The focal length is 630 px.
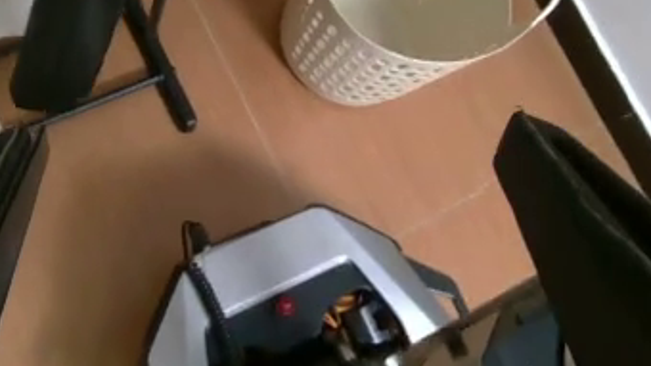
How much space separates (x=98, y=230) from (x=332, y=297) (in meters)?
0.46

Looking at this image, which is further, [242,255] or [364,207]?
[364,207]

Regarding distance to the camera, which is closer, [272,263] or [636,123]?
[272,263]

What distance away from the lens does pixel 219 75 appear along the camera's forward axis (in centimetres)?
126.6

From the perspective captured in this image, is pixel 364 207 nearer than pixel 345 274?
No

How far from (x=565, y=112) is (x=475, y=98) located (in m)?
0.23

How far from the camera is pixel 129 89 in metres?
1.19

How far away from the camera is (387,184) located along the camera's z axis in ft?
4.37

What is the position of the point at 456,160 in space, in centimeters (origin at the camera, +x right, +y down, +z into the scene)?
(27.6, -5.2, 140.2)

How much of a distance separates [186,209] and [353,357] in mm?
429

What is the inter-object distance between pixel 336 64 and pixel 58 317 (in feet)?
2.25

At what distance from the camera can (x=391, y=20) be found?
4.503 ft

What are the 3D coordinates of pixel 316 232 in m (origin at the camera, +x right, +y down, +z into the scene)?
(-0.016, 0.076, 0.985)

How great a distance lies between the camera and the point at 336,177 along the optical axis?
129.8 centimetres

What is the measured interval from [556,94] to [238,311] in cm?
98.1

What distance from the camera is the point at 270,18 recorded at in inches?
52.28

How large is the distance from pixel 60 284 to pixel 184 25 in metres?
0.58

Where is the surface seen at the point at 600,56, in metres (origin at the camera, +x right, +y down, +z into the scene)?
(0.617, -0.291, 1.526)

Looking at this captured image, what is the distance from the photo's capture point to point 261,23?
4.329 ft

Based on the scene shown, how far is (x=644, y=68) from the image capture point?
1.49m

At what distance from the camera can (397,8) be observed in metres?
1.38
